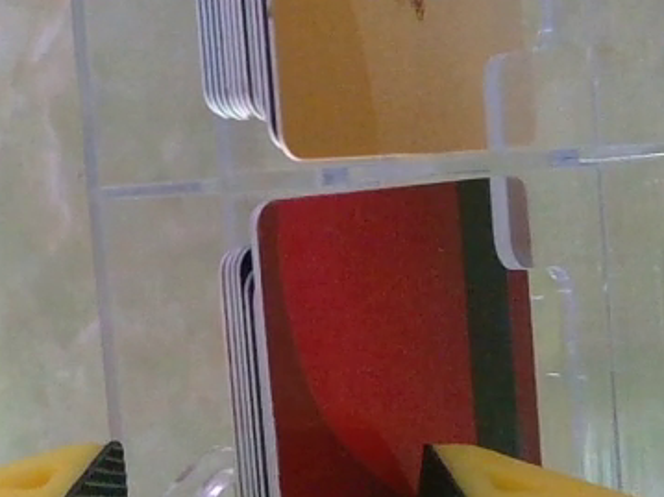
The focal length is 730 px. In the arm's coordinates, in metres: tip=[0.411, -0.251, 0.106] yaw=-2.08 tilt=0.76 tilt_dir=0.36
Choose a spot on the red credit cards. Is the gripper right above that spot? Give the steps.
Red credit cards: at (363, 377)
Where the gripper would land: (497, 327)
Error right in the image ≈ 0.014 m (as if seen from straight overhead; perspective puts the point's pixel left of the landing spot)
Error up in the image ≈ 0.010 m (as if seen from straight overhead; perspective puts the point's pixel below the landing spot)
Image right, in the arm's axes = (cos(yaw), sin(yaw)) = (cos(-2.08), sin(-2.08)) = (-0.487, -0.873)
Image up, in the arm's axes = (-sin(yaw), cos(yaw)) = (0.873, -0.487)
Move = error right × image right + error up × image up = 0.014 × (-0.487, -0.873) + 0.010 × (0.873, -0.487) = (0.002, -0.017) m
New position = tip + move = (0.411, -0.251) + (0.002, -0.017) = (0.413, -0.268) m
Length of the move = √(0.002² + (-0.017)²) = 0.017 m
Lined up (within 0.02 m)? 0.017 < 0.02, so yes
